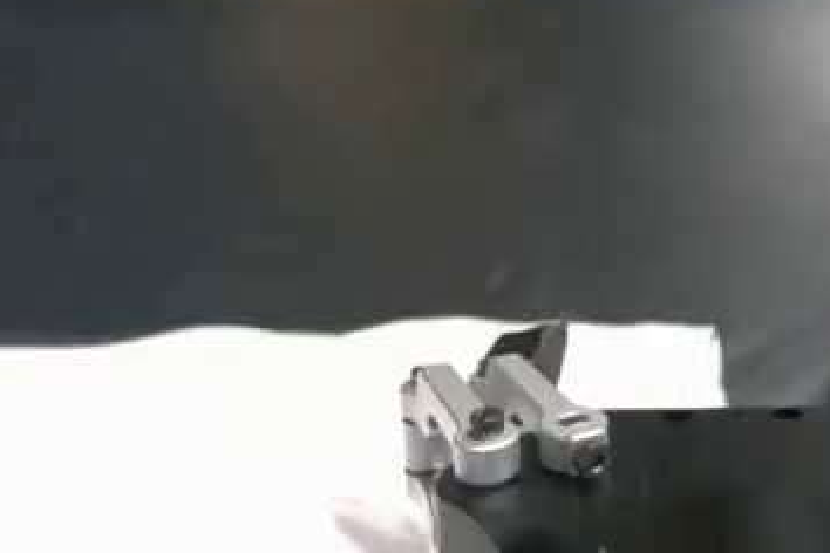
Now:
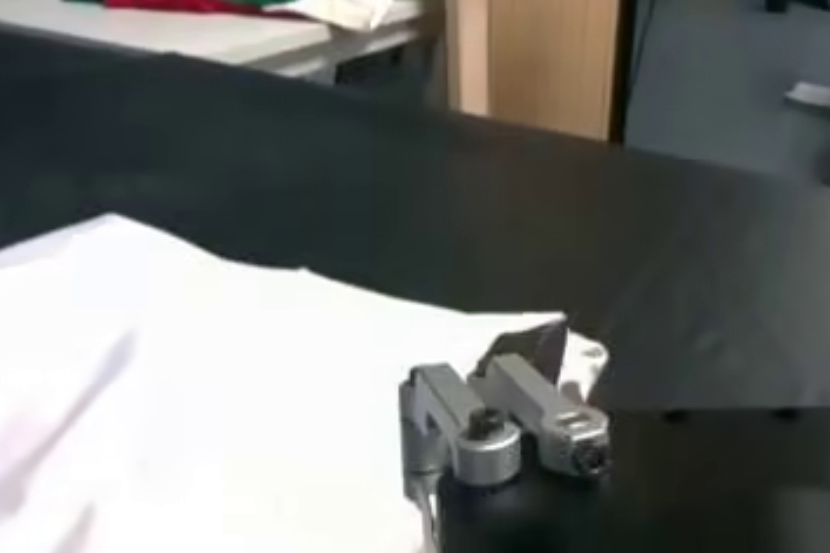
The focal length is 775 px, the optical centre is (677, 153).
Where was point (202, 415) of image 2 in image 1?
out of view
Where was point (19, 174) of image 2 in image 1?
out of view
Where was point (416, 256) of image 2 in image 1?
[15, 181]
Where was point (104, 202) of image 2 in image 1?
out of view
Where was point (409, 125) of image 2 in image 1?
out of view
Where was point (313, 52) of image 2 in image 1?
out of view
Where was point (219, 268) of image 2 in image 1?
out of view
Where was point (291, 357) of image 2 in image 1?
out of view
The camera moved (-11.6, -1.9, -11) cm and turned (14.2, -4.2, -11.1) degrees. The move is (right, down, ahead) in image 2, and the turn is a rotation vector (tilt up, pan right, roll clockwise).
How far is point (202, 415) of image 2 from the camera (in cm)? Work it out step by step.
Match in image 1: out of view, so can't triangulate
Depth ≈ 31.2 cm
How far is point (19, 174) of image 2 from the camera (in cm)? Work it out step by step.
Match in image 1: out of view, so can't triangulate
Depth ≈ 49.9 cm
